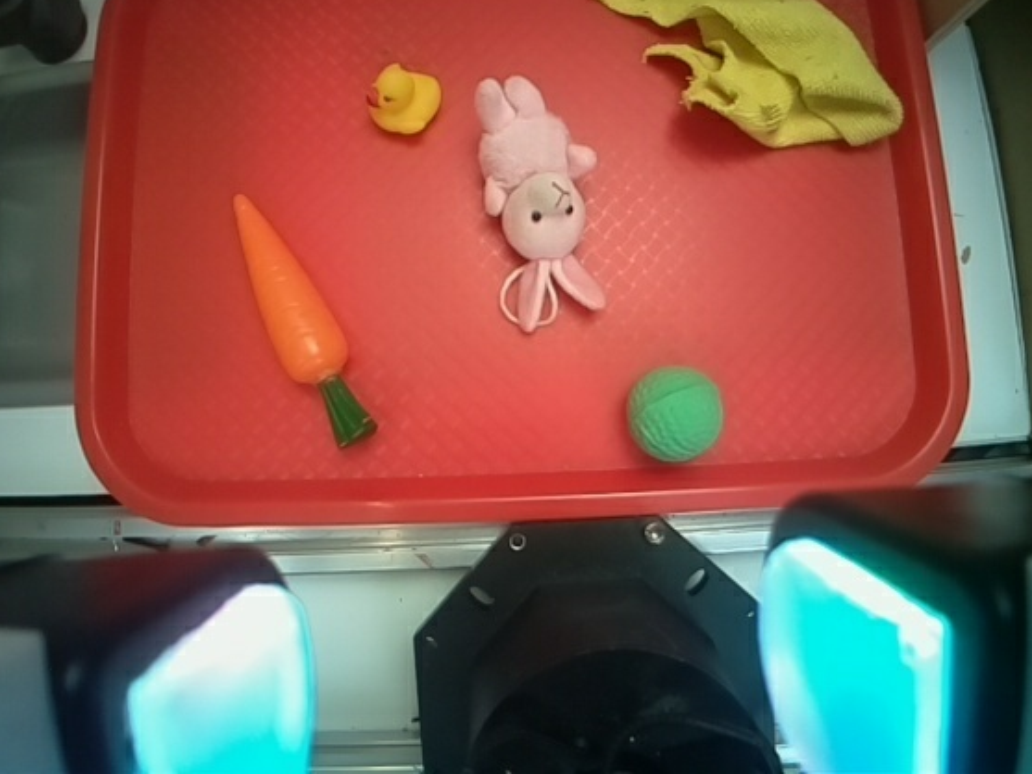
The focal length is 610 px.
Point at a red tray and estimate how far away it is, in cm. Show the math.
Position in the image: (905, 256)
Edge pixels: (82, 223), (945, 190)
Span in pixels = sqrt((945 - 82)^2 + (223 - 190)^2) = 864 px
Physical span ≈ 40.1 cm
Distance = focal length * physical span / span in pixels = 610 * 40.1 / 864 = 28.3 cm
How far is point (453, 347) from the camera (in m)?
0.278
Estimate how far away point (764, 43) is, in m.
0.267
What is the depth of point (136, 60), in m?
0.285
